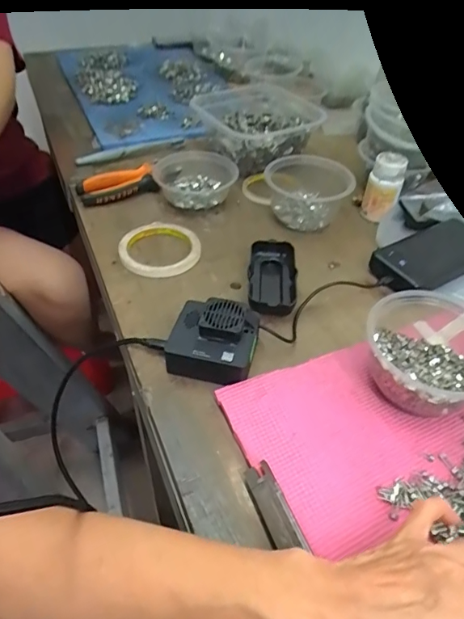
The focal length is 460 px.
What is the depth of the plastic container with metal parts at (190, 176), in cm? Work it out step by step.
Opposite edges: (152, 176), (238, 176)
True size ≈ 12.3 cm
Size in the image = 238 - 152 = 86 px
Depth = focal length * true size / size in the image = 460 * 12.3 / 86 = 65.8 cm
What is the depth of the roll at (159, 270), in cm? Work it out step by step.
Opposite edges: (117, 249), (201, 249)
True size ≈ 10.3 cm
Size in the image = 201 - 117 = 84 px
Depth = focal length * true size / size in the image = 460 * 10.3 / 84 = 56.4 cm
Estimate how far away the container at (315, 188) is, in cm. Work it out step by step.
Opposite edges: (266, 182), (356, 182)
True size ≈ 12.1 cm
Size in the image = 356 - 266 = 90 px
Depth = focal length * true size / size in the image = 460 * 12.1 / 90 = 61.8 cm
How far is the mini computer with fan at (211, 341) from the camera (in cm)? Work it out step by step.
Opposite edges: (165, 343), (257, 342)
True size ≈ 8.7 cm
Size in the image = sqrt((257 - 165)^2 + (343 - 342)^2) = 92 px
Depth = focal length * true size / size in the image = 460 * 8.7 / 92 = 43.5 cm
